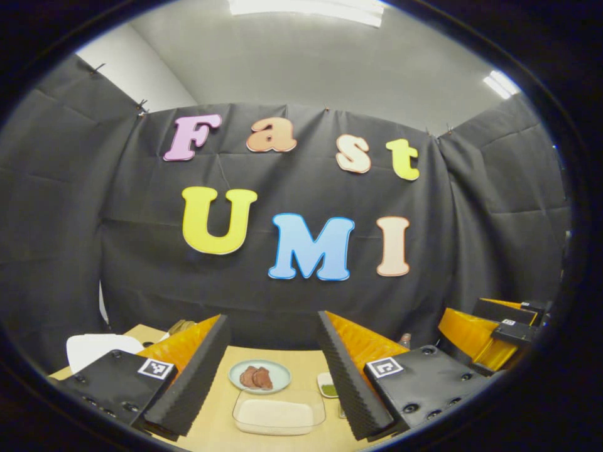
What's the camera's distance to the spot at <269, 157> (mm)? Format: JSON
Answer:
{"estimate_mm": 894}
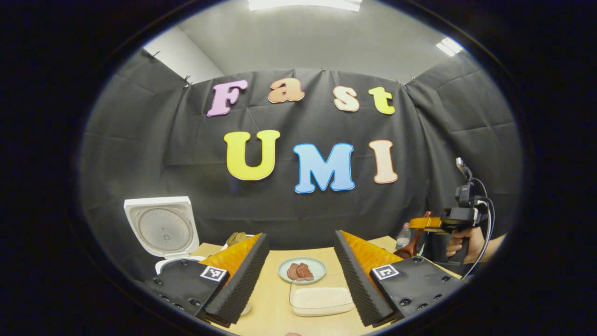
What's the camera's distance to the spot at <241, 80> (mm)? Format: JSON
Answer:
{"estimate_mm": 900}
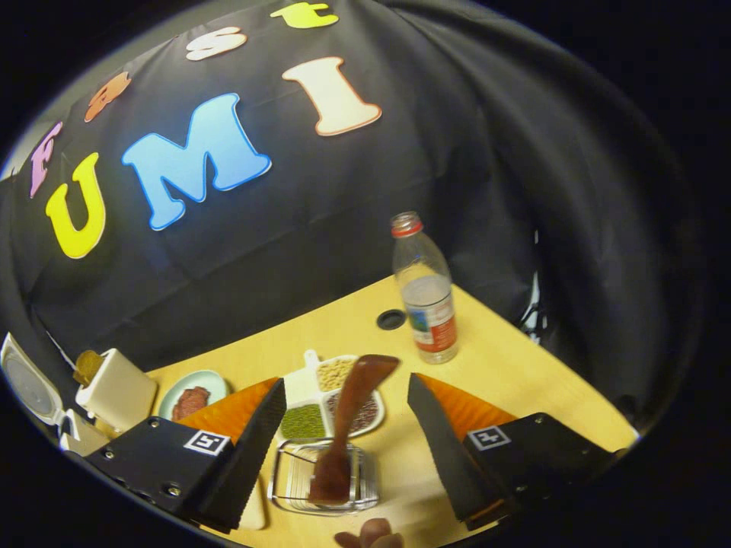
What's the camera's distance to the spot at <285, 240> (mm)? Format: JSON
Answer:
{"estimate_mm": 542}
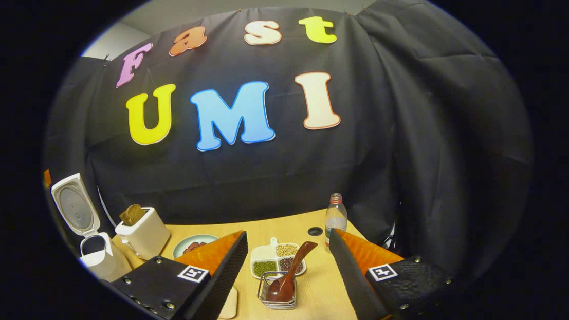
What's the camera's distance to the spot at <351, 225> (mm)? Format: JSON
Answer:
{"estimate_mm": 507}
